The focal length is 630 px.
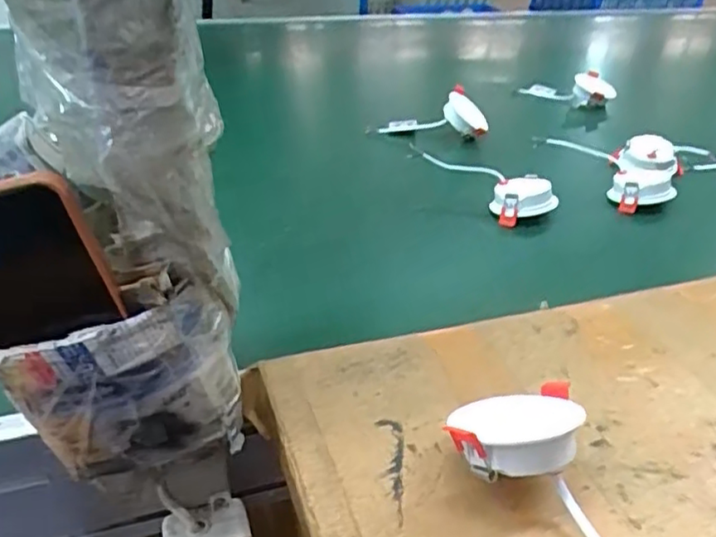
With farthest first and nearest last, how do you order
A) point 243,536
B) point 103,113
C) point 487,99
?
point 487,99
point 243,536
point 103,113

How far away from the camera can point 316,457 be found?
0.363 metres

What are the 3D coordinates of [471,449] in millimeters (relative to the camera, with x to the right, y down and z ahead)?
(60, 97, 338)

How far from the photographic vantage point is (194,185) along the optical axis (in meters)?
0.307

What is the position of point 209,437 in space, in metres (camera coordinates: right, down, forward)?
(-0.088, 0.099, 0.373)

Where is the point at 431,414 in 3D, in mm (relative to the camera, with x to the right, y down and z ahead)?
(46, 91, 396)

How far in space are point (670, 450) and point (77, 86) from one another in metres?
0.379

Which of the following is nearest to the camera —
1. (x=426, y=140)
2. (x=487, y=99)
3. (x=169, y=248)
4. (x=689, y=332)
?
(x=169, y=248)

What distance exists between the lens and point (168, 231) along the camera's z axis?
1.062ft

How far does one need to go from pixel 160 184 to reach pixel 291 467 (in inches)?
6.78

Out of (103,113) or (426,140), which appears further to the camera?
(426,140)

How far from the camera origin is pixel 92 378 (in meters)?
0.330

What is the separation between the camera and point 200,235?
1.089 ft

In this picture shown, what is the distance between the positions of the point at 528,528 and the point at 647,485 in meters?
0.079

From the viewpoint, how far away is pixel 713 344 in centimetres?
45.9

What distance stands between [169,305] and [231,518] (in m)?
0.179

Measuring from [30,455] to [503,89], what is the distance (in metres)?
0.953

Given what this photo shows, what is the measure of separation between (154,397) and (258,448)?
0.146m

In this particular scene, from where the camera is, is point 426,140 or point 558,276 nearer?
point 558,276

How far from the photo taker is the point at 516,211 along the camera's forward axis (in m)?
0.685

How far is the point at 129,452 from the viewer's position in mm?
361

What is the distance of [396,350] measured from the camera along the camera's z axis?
0.441 m

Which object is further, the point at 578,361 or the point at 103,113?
the point at 578,361
